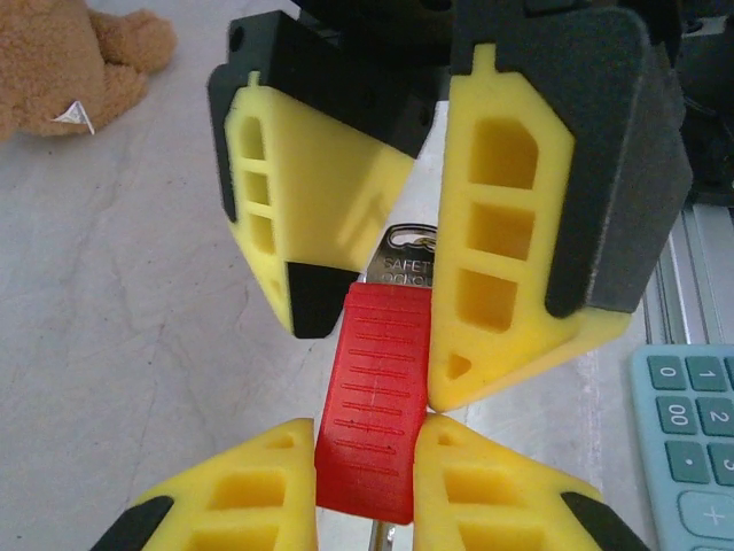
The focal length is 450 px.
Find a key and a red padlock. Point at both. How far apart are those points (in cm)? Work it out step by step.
Key: pixel (408, 258), depth ≈ 10.7 cm
Red padlock: pixel (373, 379), depth ≈ 8.8 cm
Difference across the image ≈ 2.6 cm
Depth difference = 10.7 - 8.8 = 1.9 cm
Total distance = √(difference across the image² + depth difference²) = √(2.6² + 1.9²) = 3.2 cm
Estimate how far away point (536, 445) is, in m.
0.225
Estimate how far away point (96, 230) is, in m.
0.318
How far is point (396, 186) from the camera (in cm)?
13.6
